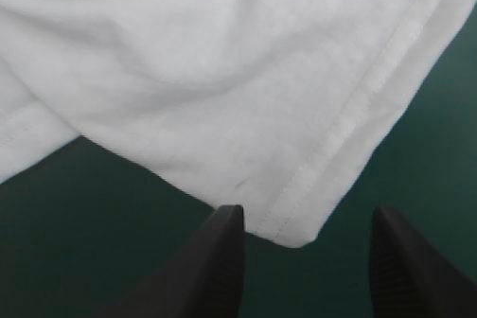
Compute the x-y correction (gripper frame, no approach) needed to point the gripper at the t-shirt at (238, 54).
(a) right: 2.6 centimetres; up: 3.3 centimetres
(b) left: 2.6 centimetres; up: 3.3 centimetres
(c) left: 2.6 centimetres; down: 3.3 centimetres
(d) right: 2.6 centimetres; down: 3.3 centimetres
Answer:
(b) left: 2.6 centimetres; up: 3.3 centimetres
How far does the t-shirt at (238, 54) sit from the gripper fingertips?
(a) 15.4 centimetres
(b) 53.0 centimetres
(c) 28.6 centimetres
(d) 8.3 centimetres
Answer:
(d) 8.3 centimetres
